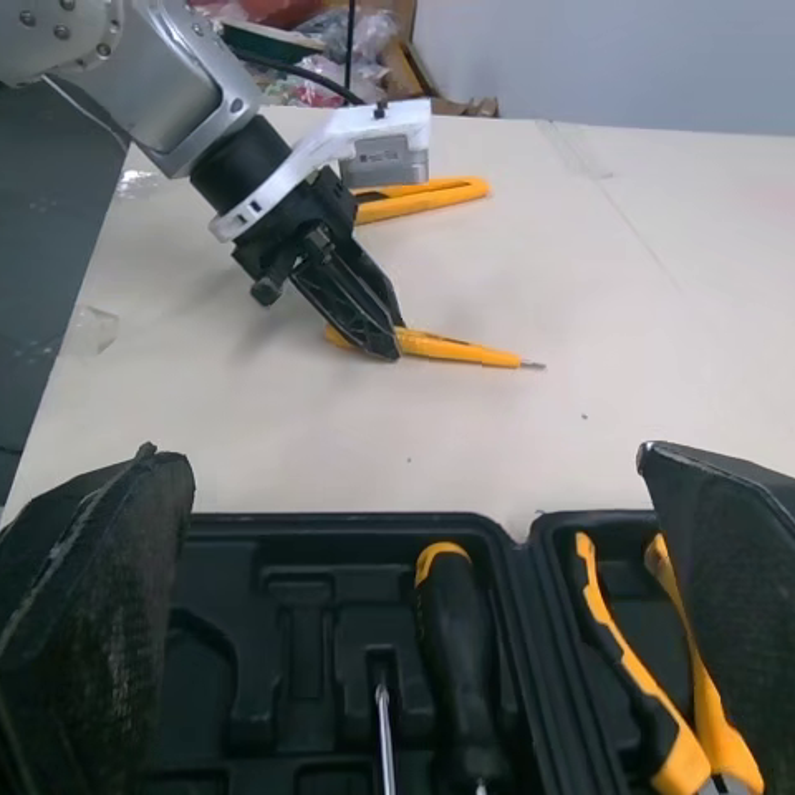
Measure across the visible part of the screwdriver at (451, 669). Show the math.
Actual span ~ 2.1 cm
Endpoints: (430, 673), (492, 663)
Apparent span = sqrt((492 - 430)**2 + (673 - 663)**2) = 63 px
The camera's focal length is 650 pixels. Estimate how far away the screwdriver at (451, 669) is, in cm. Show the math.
Depth = focal length * actual span / apparent span = 650 * 2.1 / 63 = 21.7 cm
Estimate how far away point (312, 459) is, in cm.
30.5
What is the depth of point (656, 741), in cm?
20.1
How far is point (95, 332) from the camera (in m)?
0.36
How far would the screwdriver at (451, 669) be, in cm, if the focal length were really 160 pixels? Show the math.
Depth = focal length * actual span / apparent span = 160 * 2.1 / 63 = 5.3 cm
